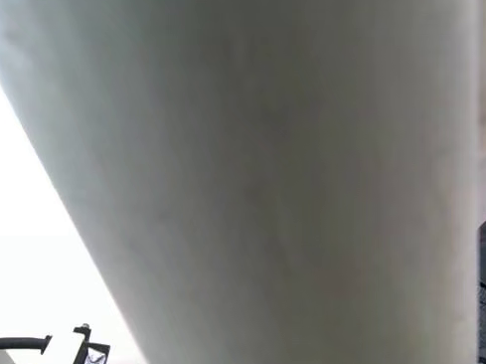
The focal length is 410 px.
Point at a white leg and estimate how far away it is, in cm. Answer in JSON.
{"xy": [302, 220], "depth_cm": 4.5}
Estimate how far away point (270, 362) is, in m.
0.054
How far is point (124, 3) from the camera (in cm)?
3.8
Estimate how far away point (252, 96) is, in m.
0.040
